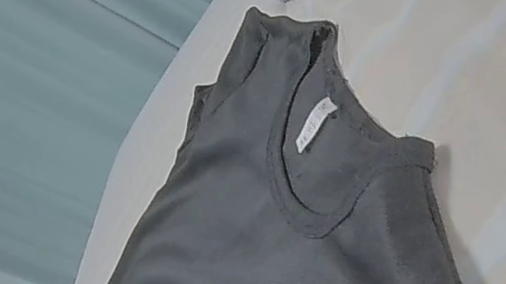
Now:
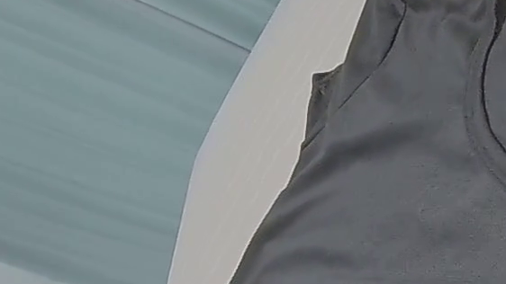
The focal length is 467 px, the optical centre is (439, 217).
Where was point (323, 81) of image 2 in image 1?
[204, 93]
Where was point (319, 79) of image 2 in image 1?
[200, 91]
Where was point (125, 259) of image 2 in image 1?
[48, 248]
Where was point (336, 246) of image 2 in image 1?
[179, 243]
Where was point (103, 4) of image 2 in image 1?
out of view
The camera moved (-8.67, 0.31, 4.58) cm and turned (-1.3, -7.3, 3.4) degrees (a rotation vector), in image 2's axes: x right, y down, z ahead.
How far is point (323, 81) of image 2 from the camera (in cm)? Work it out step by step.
Same point in image 1: (204, 93)
Lens distortion: too large to triangulate
Estimated depth ≈ 44.1 cm
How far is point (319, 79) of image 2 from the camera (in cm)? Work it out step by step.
Same point in image 1: (200, 91)
Lens distortion: too large to triangulate
Estimated depth ≈ 44.3 cm
